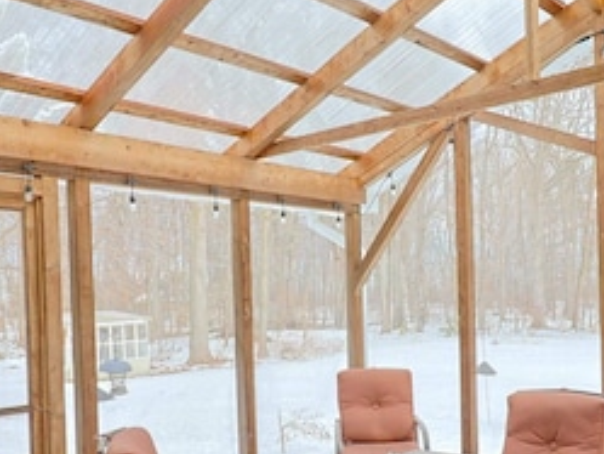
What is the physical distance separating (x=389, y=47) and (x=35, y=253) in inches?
97.4

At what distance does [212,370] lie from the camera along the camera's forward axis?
17.0 feet

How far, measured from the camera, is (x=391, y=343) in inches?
238

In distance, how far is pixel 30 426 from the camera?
4.11m

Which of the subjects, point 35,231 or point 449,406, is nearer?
point 35,231

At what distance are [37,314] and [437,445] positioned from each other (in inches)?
128

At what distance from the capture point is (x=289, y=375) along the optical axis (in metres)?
5.67

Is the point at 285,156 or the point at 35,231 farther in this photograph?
the point at 285,156

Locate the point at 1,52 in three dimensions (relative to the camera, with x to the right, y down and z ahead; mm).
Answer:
(-1493, -848, 3757)

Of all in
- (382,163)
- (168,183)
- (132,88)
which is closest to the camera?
(132,88)

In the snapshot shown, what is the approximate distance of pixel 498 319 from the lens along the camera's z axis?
5394mm

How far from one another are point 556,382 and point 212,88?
10.4ft

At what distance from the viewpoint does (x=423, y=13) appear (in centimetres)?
407

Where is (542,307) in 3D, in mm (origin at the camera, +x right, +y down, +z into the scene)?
(1812, 612, 5130)

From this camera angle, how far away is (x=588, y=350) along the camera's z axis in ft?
16.0

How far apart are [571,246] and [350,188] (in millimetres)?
1931

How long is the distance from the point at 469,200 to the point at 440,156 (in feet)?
1.49

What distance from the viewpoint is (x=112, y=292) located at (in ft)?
15.2

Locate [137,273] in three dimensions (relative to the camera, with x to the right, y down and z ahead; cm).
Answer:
(-110, 33, 483)

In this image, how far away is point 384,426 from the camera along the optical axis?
4570 mm

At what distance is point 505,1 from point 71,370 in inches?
139

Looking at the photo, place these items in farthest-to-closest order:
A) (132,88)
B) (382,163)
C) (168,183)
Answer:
(382,163), (168,183), (132,88)
